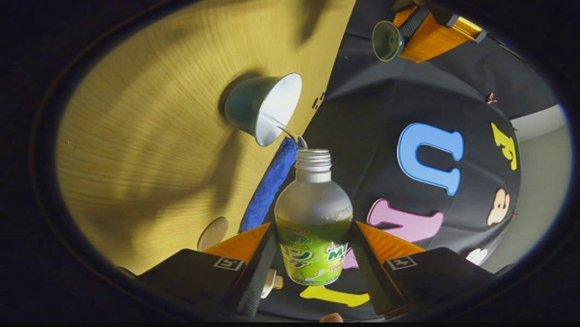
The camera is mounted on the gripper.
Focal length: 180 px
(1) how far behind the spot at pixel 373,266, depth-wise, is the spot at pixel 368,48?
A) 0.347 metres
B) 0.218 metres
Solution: A)
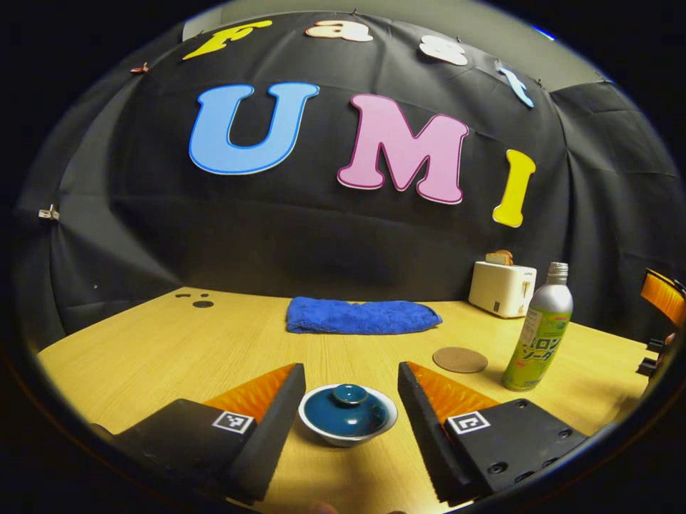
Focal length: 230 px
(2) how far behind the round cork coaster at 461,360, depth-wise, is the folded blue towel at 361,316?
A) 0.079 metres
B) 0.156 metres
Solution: B)
